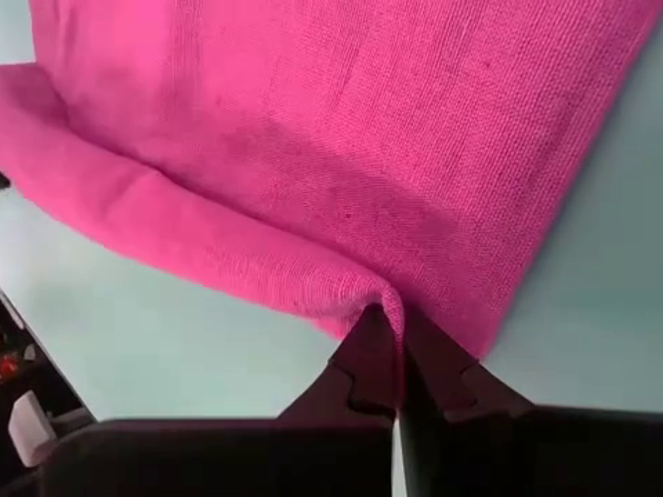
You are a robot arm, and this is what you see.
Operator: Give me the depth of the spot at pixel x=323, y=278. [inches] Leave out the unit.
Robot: 4.7
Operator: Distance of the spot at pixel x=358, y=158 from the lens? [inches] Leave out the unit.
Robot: 4.6
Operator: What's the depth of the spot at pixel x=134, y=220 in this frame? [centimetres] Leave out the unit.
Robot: 15.8
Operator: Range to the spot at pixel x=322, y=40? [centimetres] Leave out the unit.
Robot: 11.5
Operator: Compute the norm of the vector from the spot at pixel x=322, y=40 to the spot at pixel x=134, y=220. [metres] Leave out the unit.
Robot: 0.091
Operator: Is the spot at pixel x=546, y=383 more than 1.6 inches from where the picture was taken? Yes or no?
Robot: Yes.
